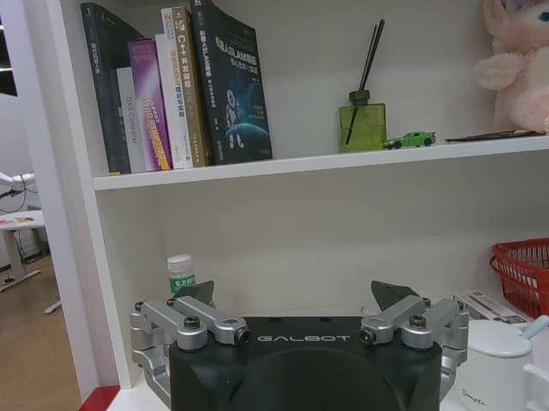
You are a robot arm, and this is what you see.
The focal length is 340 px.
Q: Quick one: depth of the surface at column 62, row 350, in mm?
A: The depth is 2132 millimetres.
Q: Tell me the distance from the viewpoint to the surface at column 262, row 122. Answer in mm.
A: Roughly 662 millimetres.
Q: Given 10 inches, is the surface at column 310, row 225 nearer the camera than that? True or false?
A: false
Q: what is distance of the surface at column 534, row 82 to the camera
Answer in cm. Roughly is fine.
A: Looks like 58 centimetres.
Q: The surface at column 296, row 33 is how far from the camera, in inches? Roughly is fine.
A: Looks like 26 inches.
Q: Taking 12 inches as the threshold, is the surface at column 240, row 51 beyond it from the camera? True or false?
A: true
